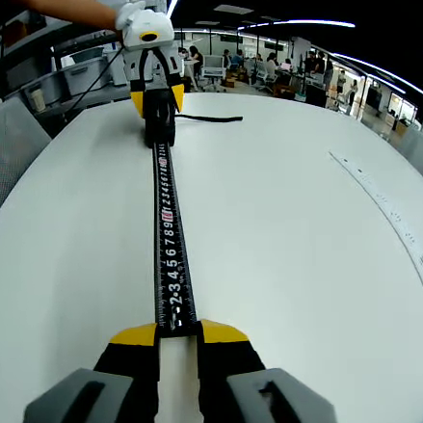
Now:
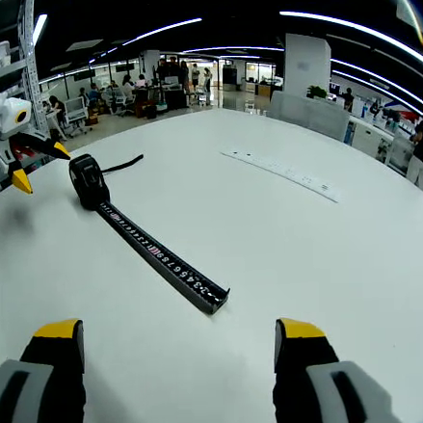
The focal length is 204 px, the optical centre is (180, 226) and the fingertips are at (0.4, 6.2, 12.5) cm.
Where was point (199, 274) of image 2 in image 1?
[188, 276]
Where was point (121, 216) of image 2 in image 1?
[169, 164]
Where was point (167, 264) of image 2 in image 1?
[164, 239]
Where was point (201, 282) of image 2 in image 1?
[181, 287]
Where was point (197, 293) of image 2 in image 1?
[165, 294]
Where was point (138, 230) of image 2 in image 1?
[171, 186]
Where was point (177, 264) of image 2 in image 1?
[176, 247]
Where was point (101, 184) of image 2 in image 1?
[169, 123]
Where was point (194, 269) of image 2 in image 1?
[187, 265]
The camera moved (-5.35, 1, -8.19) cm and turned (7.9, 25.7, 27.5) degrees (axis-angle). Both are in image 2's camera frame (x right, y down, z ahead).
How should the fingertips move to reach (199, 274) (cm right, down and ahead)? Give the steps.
Same point in image 1: (188, 276)
Lens distortion: small
With the camera's turn undone = (188, 276) rotated by (-7.9, -25.7, -27.5) degrees = (127, 323)
Parallax in x = 127 - 199 = -72 px
Pixels from centre = 127 - 180 = -53 px
Depth = (focal length × move right - pixels from centre × move ahead) / parallax = (204 × (-5.35) - (-53) × (-8.19)) / (-72) = (-1091.4 - 434.07) / (-72) = -1525.47 / (-72) = 21.2 cm
Right of the camera = (x - centre x) × depth / focal length = (199 - 180) × 21.2 / 204 = 2.0 cm
Down from the camera = (y - centre y) × depth / focal length = (274 - 226) × 21.2 / 204 = 5.0 cm
Offset = (right, down, depth) - fingertips = (2.0, 5.0, 21.2) - (0.4, 6.2, 12.5) = (1.6, -1.2, 8.7) cm
Is that point where the fingertips would close? no
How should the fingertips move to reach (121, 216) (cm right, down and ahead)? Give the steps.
Same point in image 1: (169, 164)
Lens distortion: small
With the camera's turn undone = (169, 164) rotated by (-7.9, -25.7, -27.5) degrees = (47, 223)
Parallax in x = 47 - 121 = -74 px
Pixels from centre = 47 - 180 = -133 px
Depth = (focal length × move right - pixels from centre × move ahead) / parallax = (204 × (-5.35) - (-133) × (-8.19)) / (-74) = (-1091.4 - 1089.27) / (-74) = -2180.67 / (-74) = 29.5 cm
Right of the camera ≈ -8.7 cm
Down from the camera ≈ -1.5 cm
Offset = (right, down, depth) - fingertips = (-8.7, -1.5, 29.5) - (0.4, 6.2, 12.5) = (-9.1, -7.7, 17.0) cm
Is that point where the fingertips would close? no
